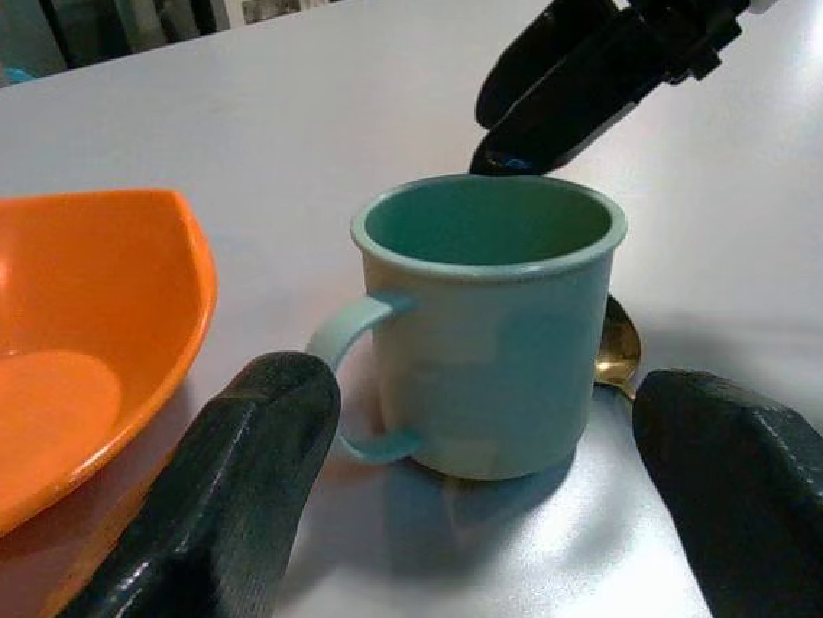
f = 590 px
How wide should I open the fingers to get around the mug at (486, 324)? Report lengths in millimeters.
It measures about 77 mm.
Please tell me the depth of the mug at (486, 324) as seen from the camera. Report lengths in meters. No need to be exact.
Its depth is about 0.16 m.
